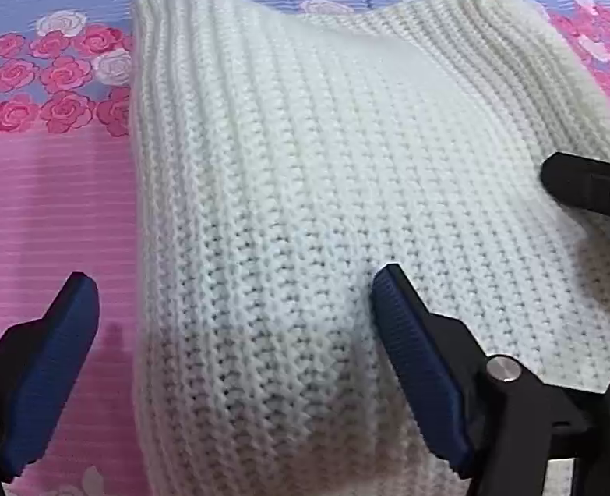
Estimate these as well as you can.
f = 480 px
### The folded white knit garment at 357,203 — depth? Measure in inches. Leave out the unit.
6

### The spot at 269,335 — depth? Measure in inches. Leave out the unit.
5

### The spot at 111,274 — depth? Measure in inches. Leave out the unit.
8

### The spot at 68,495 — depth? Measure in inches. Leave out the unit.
6

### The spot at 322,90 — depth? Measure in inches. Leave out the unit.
6

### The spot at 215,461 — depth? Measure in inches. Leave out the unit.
4

